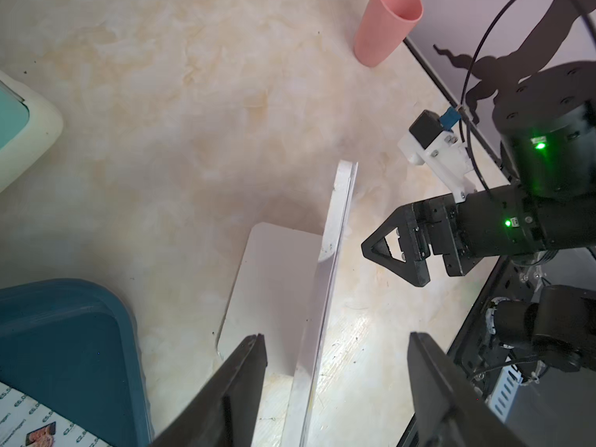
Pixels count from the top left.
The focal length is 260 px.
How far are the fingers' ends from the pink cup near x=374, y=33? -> 42.6 centimetres
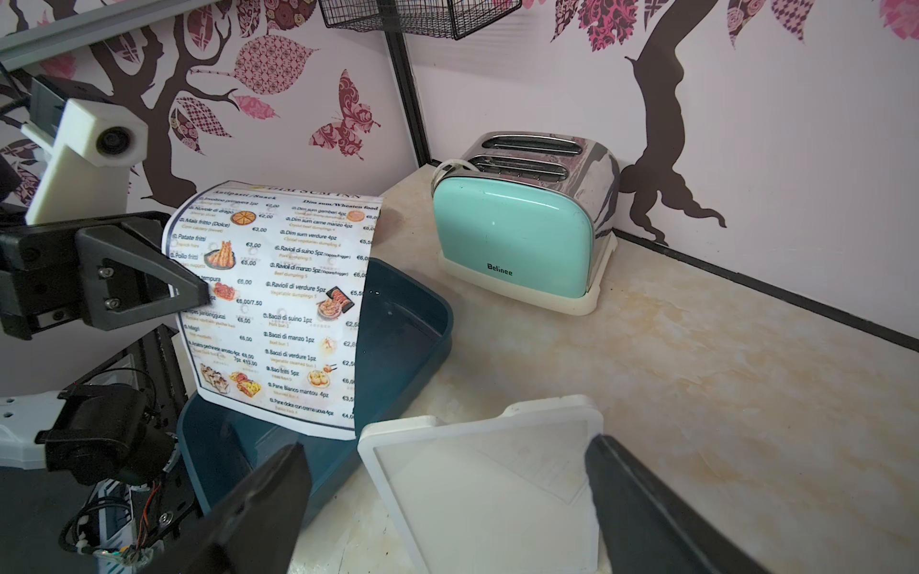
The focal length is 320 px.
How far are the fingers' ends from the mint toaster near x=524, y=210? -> 36.2 centimetres
